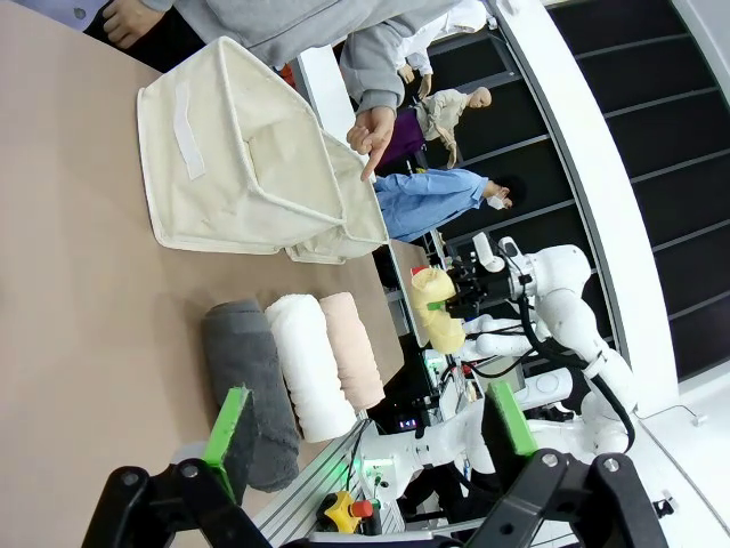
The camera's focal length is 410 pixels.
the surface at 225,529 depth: 9cm
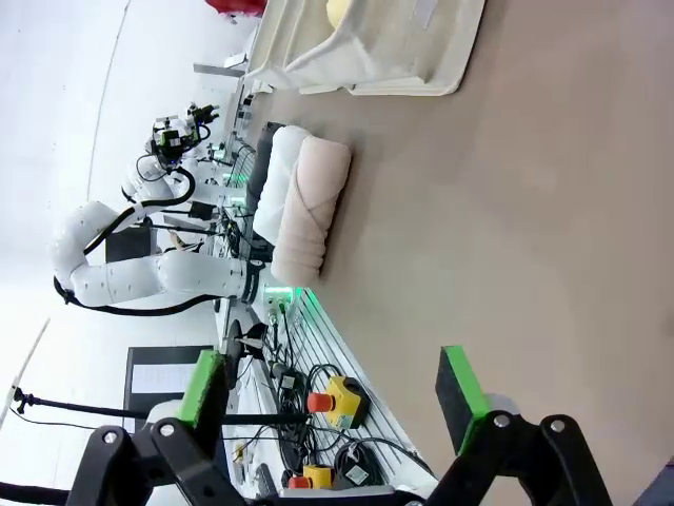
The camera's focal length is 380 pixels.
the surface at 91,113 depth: 455cm
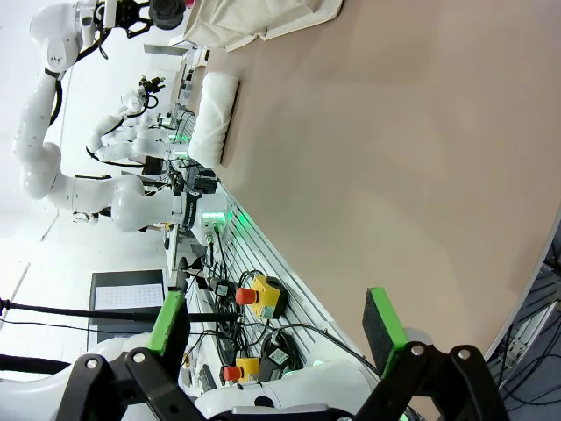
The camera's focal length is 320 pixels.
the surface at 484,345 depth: 16cm
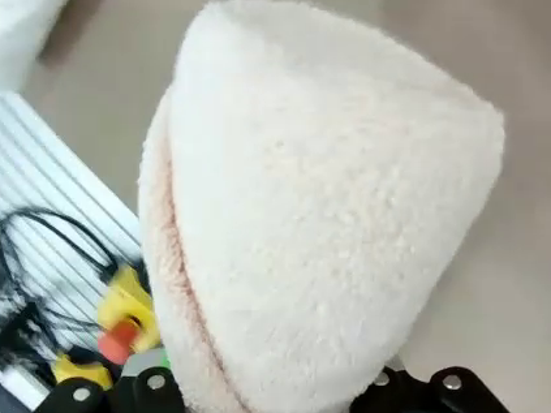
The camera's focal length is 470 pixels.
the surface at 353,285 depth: 9cm
